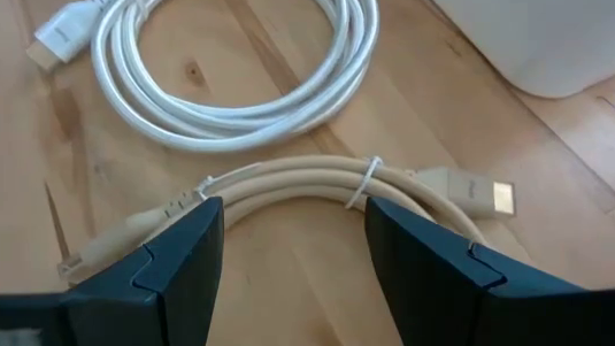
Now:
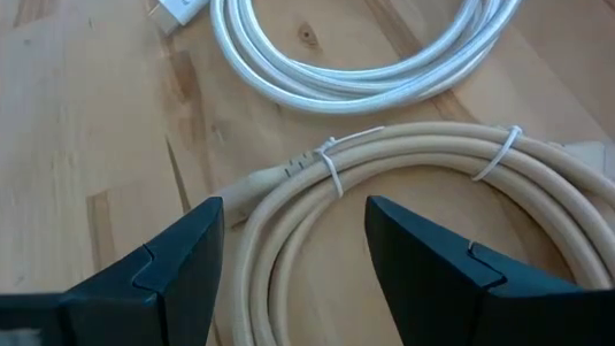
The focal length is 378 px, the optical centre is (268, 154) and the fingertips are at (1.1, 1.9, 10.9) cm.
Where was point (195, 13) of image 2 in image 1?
[78, 50]
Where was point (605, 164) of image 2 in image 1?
[448, 187]
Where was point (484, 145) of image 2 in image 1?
[350, 176]
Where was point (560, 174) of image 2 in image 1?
[413, 198]
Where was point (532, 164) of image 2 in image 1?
[390, 191]
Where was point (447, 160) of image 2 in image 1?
[322, 191]
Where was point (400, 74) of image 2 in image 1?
[279, 110]
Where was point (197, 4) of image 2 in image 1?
[79, 40]
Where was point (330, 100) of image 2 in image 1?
[213, 138]
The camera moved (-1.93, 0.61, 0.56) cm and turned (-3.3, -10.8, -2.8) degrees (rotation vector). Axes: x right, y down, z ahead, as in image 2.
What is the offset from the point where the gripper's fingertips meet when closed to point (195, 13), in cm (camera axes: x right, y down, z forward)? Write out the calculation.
In image 1: (78, 50)
Lens distortion: small
With the camera's turn undone = (78, 50) rotated by (3.3, 10.8, 2.8) degrees = (163, 27)
Parallax in x = 163 - 195 = -32 px
Pixels from centre = 163 - 268 = -105 px
Depth = (focal length * move right - pixels from centre * move ahead) / parallax = (378 * (-1.93) - (-105) * 0.56) / (-32) = (-729.54 - (-58.8)) / (-32) = -670.74 / (-32) = 21.0 cm
Right of the camera = (x - centre x) * depth / focal length = (195 - 268) * 21.0 / 378 = -4.1 cm
Down from the camera = (y - centre y) * depth / focal length = (13 - 154) * 21.0 / 378 = -7.8 cm
Offset = (right, down, depth) - fingertips = (-4.1, -7.8, 21.0) - (1.1, 1.9, 10.9) = (-5.2, -9.7, 10.1) cm
Would closing now pinch that exact spot? no
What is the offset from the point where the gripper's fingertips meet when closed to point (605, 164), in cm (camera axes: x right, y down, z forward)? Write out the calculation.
In image 1: (448, 187)
Lens distortion: small
With the camera's turn undone = (448, 187) rotated by (3.3, 10.8, 2.8) degrees = (543, 179)
Parallax in x = 543 - 605 = -62 px
Pixels from centre = 543 - 268 = 275 px
Depth = (focal length * move right - pixels from centre * move ahead) / parallax = (378 * (-1.93) - 275 * 0.56) / (-62) = (-729.54 - 154) / (-62) = -883.54 / (-62) = 14.3 cm
Right of the camera ~ 12.9 cm
Down from the camera ~ 0.4 cm
Offset = (right, down, depth) - fingertips = (12.9, 0.4, 14.3) - (1.1, 1.9, 10.9) = (11.8, -1.5, 3.4) cm
Would closing now pinch that exact spot? no
